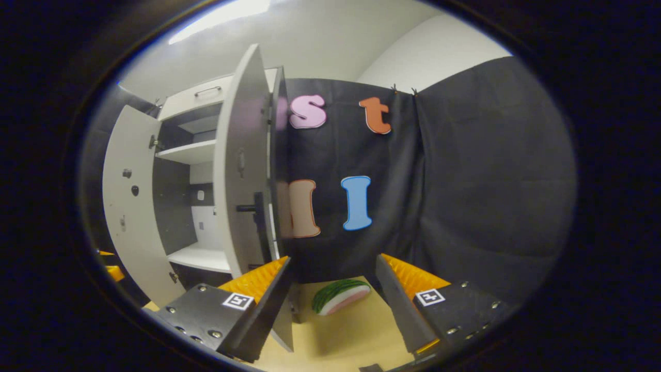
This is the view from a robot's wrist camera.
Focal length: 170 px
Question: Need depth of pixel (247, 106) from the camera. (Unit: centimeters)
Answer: approximately 22.0 cm

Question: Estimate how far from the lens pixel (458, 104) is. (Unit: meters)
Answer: approximately 0.581 m

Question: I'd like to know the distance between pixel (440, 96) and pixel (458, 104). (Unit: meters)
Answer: approximately 0.157 m

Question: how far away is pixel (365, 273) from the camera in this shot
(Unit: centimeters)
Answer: approximately 85.5 cm

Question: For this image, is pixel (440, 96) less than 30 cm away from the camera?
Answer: no

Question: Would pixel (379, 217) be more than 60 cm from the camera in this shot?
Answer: yes

